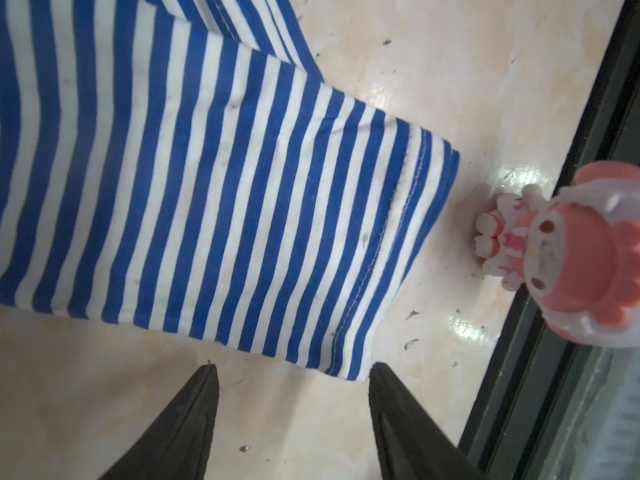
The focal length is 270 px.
1. I need the offset from my fingertips to the pink figurine at pixel <568, 249> along my own left/right, up/down and forward/back axes. Use cm. Answer in JSON. Count right and down and forward as positive.
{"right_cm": 9.4, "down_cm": -4.2, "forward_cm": 1.6}
